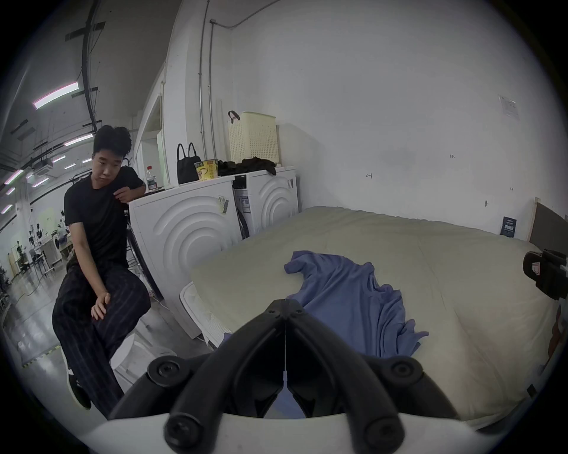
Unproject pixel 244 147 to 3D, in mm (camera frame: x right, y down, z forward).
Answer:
(-314, -626, 1197)

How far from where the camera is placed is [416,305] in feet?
1.107

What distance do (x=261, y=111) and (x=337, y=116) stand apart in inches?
32.93

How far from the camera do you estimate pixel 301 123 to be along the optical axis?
129.1cm

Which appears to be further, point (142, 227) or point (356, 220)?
point (356, 220)

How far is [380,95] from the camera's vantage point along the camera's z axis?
0.833 m

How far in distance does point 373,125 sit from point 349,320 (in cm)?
124.7

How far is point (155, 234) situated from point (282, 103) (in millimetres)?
1506

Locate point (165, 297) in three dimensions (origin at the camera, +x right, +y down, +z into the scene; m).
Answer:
(-0.557, 0.327, 0.617)

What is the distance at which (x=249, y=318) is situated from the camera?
39.7 centimetres

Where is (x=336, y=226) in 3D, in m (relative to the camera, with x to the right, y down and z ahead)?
(0.294, -0.006, 0.914)

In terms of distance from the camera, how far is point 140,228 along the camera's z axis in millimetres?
514

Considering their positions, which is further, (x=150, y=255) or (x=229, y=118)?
(x=229, y=118)

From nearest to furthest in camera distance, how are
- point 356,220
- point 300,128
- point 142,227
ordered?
point 142,227, point 356,220, point 300,128

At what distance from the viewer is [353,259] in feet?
1.975

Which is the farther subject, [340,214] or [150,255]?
[340,214]

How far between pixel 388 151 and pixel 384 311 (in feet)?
3.609

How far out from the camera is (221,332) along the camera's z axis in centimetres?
40.1

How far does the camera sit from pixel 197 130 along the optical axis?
1.388 metres

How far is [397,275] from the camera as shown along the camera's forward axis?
0.470 m

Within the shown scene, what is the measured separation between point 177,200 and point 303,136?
1163 mm

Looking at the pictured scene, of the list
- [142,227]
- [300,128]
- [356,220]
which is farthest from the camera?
[300,128]

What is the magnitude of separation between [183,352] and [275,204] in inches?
48.57
